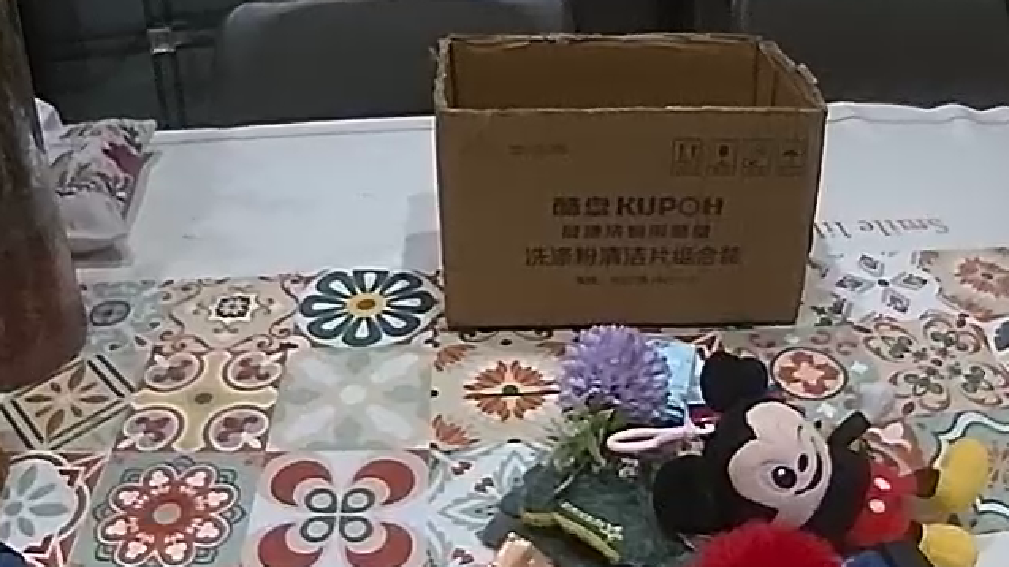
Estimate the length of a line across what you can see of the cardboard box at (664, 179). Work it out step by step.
Actual size: about 23.0 cm
Edges: (438, 182), (818, 178)
Apparent size = sqrt((818 - 438)^2 + (182 - 178)^2) = 380 px
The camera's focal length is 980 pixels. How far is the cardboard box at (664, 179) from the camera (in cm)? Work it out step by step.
Distance = focal length * actual size / apparent size = 980 * 23.0 / 380 = 59.3 cm
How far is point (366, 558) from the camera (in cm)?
46.5
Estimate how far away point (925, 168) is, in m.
0.81
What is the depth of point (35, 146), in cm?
58.0
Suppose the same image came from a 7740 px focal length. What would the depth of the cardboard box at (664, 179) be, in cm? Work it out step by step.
Distance = focal length * actual size / apparent size = 7740 * 23.0 / 380 = 468.5 cm
